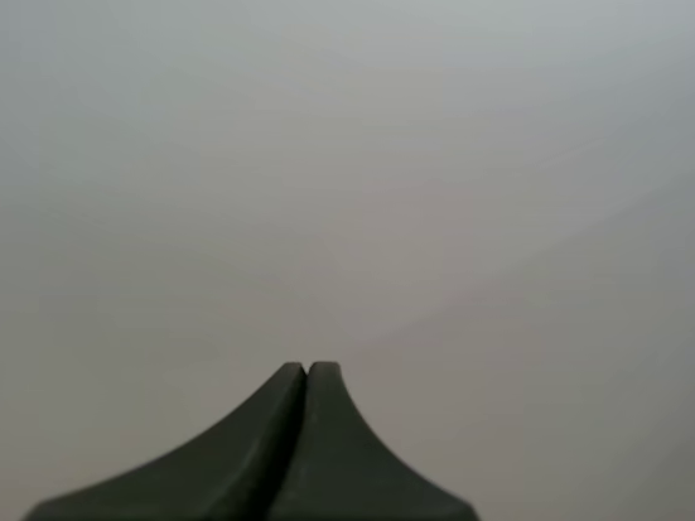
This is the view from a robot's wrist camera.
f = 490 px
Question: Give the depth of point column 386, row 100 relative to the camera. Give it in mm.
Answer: 345 mm

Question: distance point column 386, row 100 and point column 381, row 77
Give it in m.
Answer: 0.016 m

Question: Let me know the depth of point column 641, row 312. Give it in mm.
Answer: 382 mm

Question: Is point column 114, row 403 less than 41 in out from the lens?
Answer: yes

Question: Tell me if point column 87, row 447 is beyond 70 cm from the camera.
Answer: no

